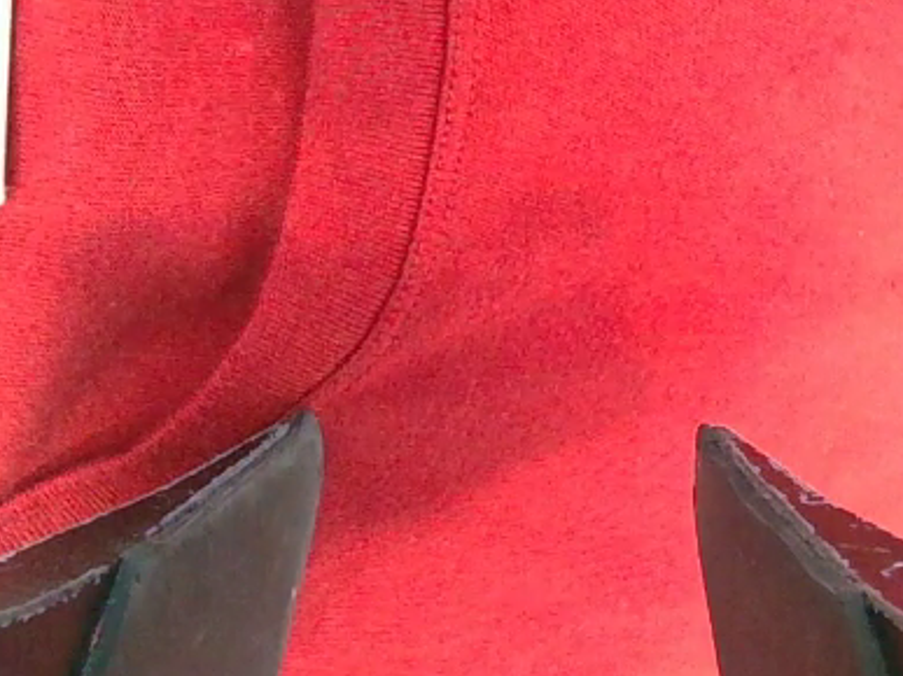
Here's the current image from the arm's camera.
To be level with the red cloth at (530, 122), the gripper must still advance 3.6 cm.
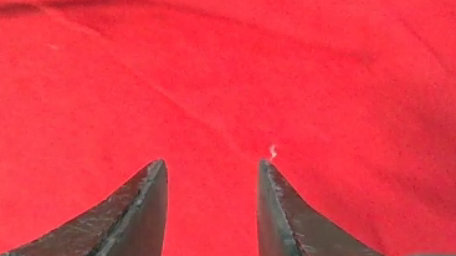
To be level with the red cloth at (138, 9), the gripper must still advance 11.9 cm.
